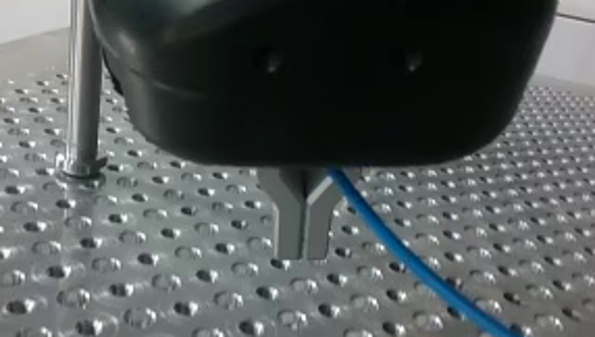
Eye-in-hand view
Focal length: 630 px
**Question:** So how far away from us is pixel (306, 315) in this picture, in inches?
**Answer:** Approx. 7.4in

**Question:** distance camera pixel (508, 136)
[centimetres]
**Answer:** Approx. 42.5cm

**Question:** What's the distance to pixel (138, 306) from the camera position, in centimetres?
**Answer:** Approx. 17.5cm

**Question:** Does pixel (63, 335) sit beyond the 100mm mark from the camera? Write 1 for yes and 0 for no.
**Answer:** 1

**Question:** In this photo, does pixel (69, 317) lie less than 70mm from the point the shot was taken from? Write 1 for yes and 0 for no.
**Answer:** 0

